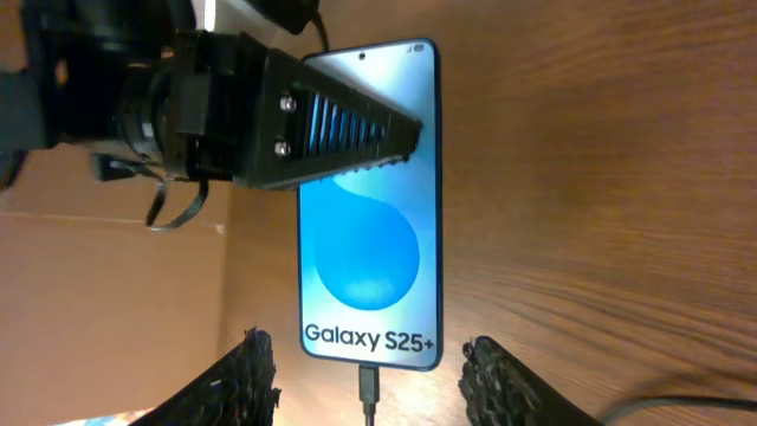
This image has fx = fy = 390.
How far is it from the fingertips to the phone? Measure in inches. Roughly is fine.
roughly 4 in
